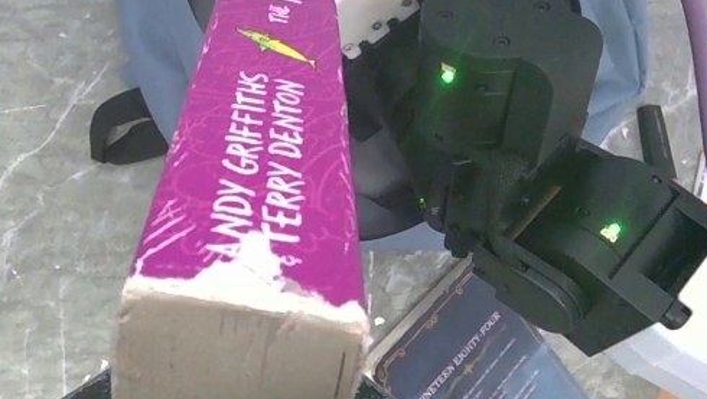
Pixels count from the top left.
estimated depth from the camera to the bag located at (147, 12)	393mm
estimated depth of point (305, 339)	61mm
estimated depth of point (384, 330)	482mm
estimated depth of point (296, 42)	109mm
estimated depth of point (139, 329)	59mm
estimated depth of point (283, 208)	72mm
